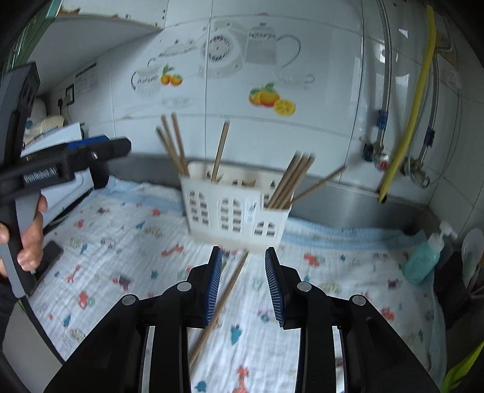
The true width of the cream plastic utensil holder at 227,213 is seven inches.
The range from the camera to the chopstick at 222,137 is nine inches.
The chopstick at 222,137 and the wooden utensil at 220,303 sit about ten inches from each other.
